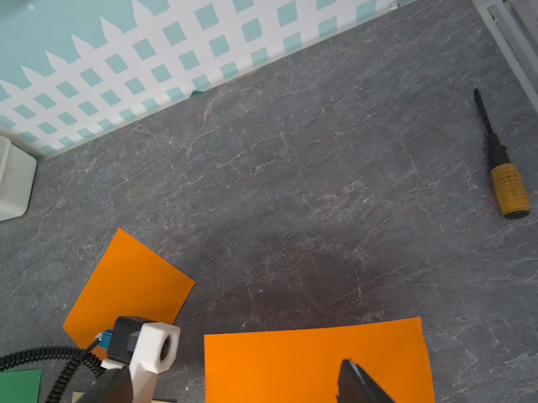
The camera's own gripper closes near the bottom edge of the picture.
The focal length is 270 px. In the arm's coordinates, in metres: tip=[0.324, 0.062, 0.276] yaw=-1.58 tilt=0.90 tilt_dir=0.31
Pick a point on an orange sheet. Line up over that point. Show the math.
Orange sheet: at (272, 372)
Where the gripper would land: (288, 371)
Error right in the picture ≈ -0.011 m
Error up in the picture ≈ -0.001 m
Picture right, in the arm's axes = (cos(yaw), sin(yaw)) = (cos(-1.58), sin(-1.58)) = (-0.009, -1.000)
Picture up, in the arm's axes = (-sin(yaw), cos(yaw)) = (1.000, -0.009)
Move = error right × picture right + error up × picture up = -0.011 × (-0.009, -1.000) + (-0.001) × (1.000, -0.009) = (-0.001, 0.011) m
Goal = tip + move = (0.324, 0.062) + (-0.001, 0.011) = (0.323, 0.073) m
Distance to move = √((-0.001)² + 0.011²) = 0.011 m
Lined up before moving (within 0.02 m)? 0.011 < 0.02, so yes
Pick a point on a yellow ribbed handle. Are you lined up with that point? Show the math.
Yellow ribbed handle: at (508, 181)
Where the gripper would land: (288, 371)
Error right in the picture ≈ 0.223 m
Error up in the picture ≈ 0.171 m
Picture right, in the arm's axes = (cos(yaw), sin(yaw)) = (cos(-1.58), sin(-1.58)) = (-0.009, -1.000)
Picture up, in the arm's axes = (-sin(yaw), cos(yaw)) = (1.000, -0.009)
Move = error right × picture right + error up × picture up = 0.223 × (-0.009, -1.000) + 0.171 × (1.000, -0.009) = (0.169, -0.225) m
Goal = tip + move = (0.324, 0.062) + (0.169, -0.225) = (0.493, -0.163) m
Distance to move = √(0.169² + (-0.225)²) = 0.281 m
Lined up (within 0.02 m)? 0.281 ≥ 0.02, so no
